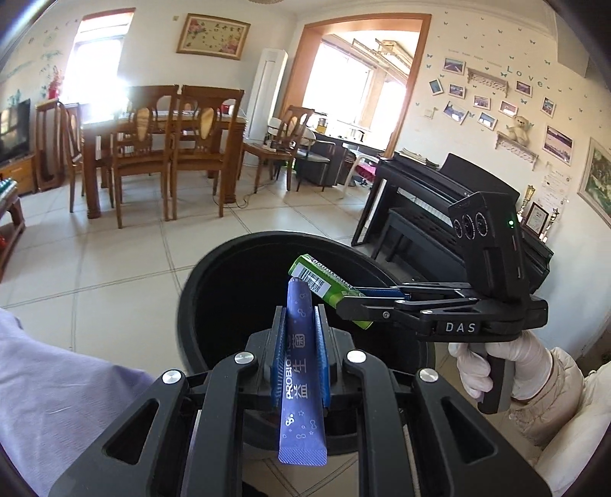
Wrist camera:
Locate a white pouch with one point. not in frame
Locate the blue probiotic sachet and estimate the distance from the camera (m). (300, 367), 0.10m
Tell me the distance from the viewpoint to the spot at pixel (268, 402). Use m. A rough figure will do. 0.07m
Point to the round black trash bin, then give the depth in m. (214, 275), 0.23m
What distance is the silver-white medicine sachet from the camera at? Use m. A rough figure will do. no silver-white medicine sachet in this image
